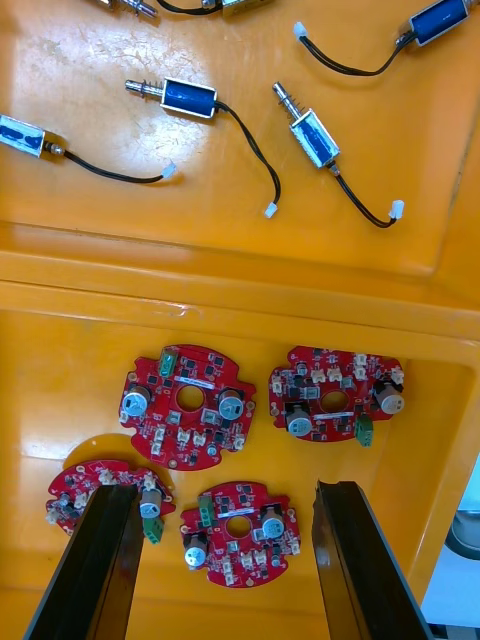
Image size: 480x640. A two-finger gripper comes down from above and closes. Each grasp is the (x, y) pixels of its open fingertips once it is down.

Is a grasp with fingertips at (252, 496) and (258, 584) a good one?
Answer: Yes

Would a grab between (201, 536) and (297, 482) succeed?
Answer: No

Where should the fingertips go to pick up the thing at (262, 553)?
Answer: [[190, 508], [305, 512]]

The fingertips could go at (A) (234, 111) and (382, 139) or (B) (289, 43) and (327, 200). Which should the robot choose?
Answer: B

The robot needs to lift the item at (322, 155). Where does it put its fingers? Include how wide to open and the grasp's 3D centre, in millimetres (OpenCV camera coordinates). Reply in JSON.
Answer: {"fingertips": [[275, 146], [326, 104]], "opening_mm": 37, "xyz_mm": [41, -108, 229]}

